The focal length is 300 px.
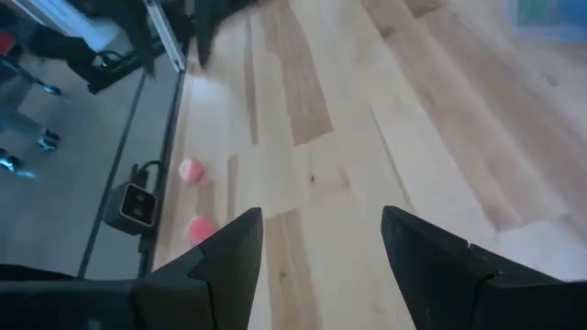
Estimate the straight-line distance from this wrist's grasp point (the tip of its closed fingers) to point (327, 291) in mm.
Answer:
145

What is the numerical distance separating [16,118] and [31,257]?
153.0cm

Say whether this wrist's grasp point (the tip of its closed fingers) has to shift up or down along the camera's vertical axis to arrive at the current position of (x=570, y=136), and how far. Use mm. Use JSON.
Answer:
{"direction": "up", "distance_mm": 41}

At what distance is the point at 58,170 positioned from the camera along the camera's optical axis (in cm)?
251.8

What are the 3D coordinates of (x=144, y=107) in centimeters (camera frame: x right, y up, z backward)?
(-27.5, 10.7, -54.0)

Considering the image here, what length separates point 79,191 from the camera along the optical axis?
7.133 feet

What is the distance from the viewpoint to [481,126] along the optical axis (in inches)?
9.70

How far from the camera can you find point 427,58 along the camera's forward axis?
31.1 cm

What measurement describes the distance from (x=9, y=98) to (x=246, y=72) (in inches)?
140.77

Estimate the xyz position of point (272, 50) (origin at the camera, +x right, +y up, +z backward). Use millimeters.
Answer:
(-34, 176, -453)

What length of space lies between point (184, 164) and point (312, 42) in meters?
0.241

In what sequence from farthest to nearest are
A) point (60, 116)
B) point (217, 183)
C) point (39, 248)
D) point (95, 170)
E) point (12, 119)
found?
point (60, 116) > point (12, 119) > point (95, 170) > point (39, 248) > point (217, 183)

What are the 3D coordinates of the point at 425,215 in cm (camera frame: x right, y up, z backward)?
(10.0, -3.8, -22.9)

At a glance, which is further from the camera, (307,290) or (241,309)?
(307,290)

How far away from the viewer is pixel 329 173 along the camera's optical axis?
288 mm

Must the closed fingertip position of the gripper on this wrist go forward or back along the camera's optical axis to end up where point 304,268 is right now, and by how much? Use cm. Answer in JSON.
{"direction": "forward", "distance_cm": 13.9}

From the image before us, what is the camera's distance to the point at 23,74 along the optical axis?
10.291 feet

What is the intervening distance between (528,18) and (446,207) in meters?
0.182

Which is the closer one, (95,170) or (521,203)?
(521,203)

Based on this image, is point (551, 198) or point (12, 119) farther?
point (12, 119)

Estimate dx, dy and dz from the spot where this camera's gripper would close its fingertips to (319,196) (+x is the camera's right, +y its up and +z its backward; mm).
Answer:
(12, -9, -170)

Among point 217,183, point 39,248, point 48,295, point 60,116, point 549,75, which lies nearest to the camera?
point 48,295

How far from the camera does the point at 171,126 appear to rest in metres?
0.463

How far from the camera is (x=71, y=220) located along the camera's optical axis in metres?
2.013

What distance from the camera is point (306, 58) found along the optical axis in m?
0.405

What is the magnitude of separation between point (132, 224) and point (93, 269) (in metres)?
1.644

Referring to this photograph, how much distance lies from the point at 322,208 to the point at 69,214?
2.429m
